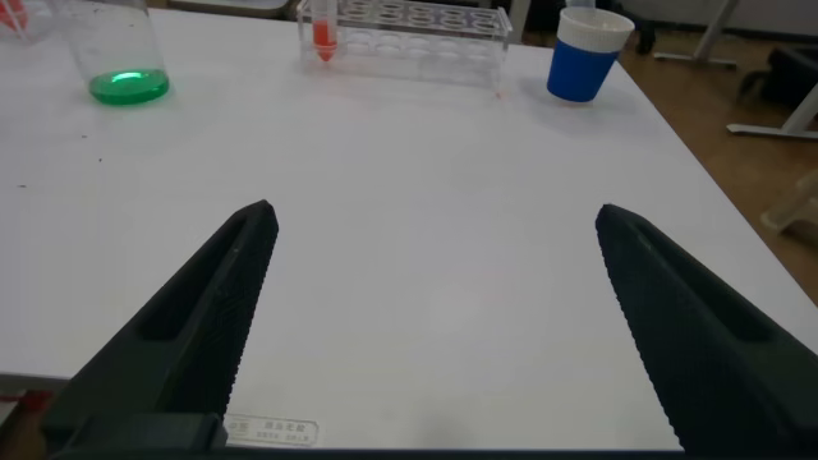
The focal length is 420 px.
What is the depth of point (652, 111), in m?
0.503
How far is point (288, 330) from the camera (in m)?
0.254
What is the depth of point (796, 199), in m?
1.416
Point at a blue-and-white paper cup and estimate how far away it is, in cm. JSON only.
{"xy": [594, 31], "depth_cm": 42.5}
